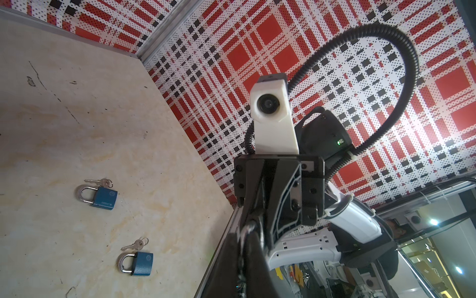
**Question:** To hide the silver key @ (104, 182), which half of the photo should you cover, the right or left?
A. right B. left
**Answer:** B

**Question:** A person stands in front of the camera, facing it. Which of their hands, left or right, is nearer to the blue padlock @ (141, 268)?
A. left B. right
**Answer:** B

